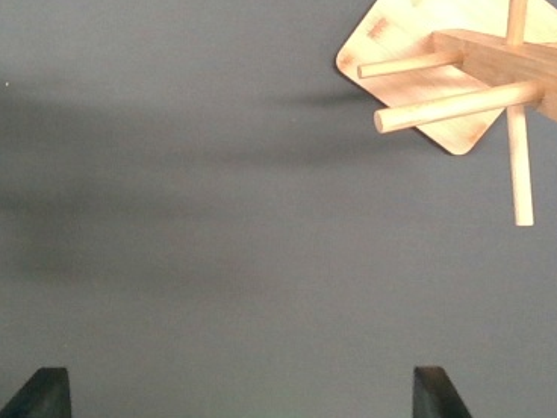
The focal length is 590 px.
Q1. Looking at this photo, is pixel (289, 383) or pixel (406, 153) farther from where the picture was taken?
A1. Pixel (289, 383).

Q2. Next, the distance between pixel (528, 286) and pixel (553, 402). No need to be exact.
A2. 144 mm.

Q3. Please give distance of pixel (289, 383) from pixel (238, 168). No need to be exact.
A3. 259 mm.

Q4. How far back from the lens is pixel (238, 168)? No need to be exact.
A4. 607 mm.

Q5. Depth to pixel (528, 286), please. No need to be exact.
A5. 620 mm.

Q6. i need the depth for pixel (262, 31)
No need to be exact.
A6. 560 mm.

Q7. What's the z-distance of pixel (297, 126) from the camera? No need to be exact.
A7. 587 mm.

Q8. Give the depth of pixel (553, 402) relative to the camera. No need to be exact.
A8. 660 mm.

